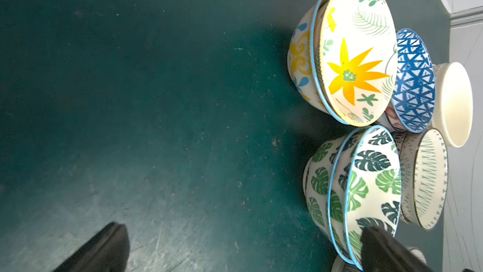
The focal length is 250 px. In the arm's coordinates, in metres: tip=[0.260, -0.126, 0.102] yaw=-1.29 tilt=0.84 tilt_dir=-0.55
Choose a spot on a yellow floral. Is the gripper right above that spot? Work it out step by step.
Yellow floral: pixel (354, 74)
Where the gripper would land: (160, 187)
Offset right in the image ≈ 0.193 m
Offset up in the image ≈ 0.087 m
Image right, in the arm's axes = (cos(yaw), sin(yaw)) = (cos(-1.29), sin(-1.29)) = (0.277, -0.961)
Image up, in the arm's axes = (-sin(yaw), cos(yaw)) = (0.961, 0.277)
Move = offset right × image right + offset up × image up = 0.193 × (0.277, -0.961) + 0.087 × (0.961, 0.277) = (0.137, -0.161) m
Goal = tip + move = (0.260, -0.126) + (0.137, -0.161) = (0.397, -0.287) m
Distance to move = √(0.137² + (-0.161)²) = 0.211 m
Lined up (within 0.02 m)? 0.211 ≥ 0.02, so no
